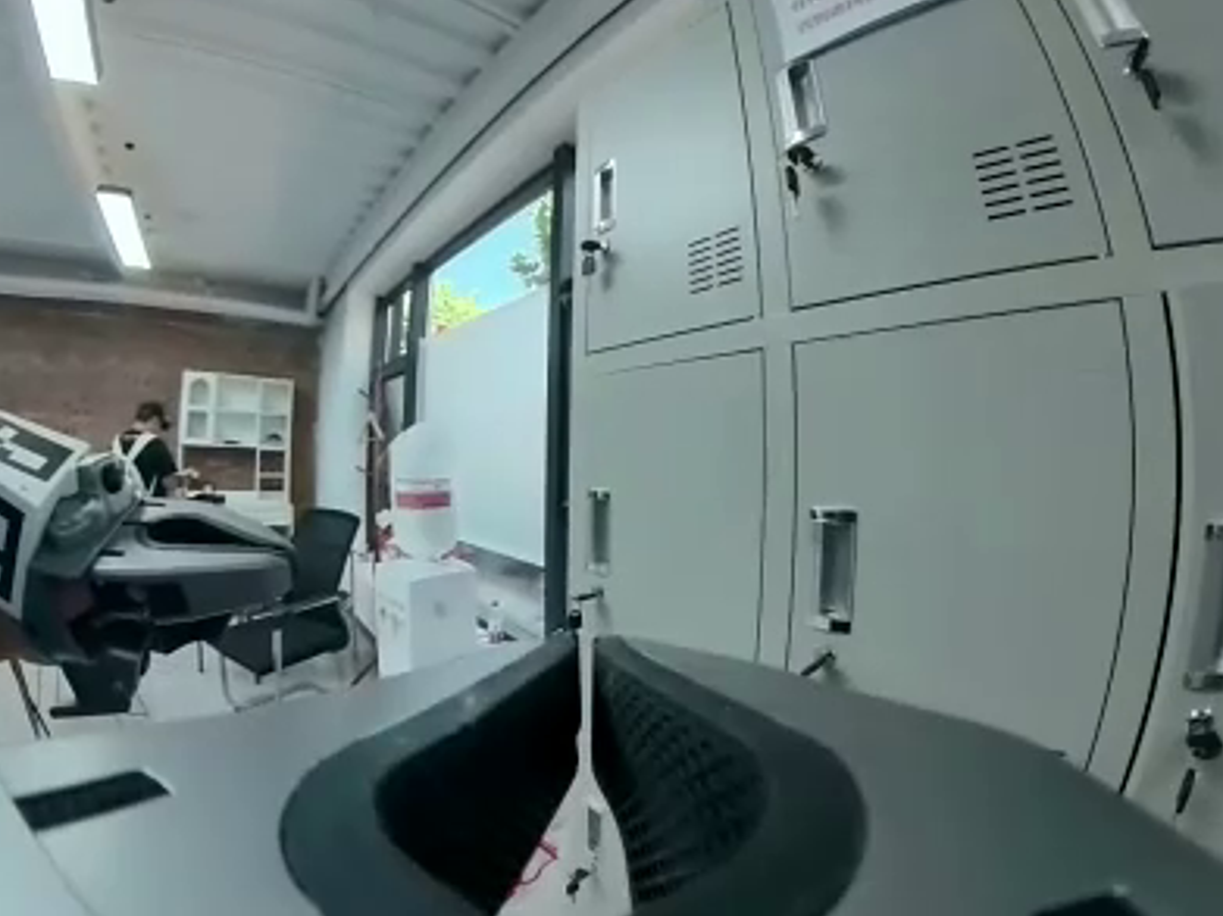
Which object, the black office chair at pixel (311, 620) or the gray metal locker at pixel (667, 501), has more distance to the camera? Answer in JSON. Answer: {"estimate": "black office chair"}
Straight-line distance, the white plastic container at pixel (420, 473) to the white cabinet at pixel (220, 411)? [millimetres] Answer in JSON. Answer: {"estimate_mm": 4024}
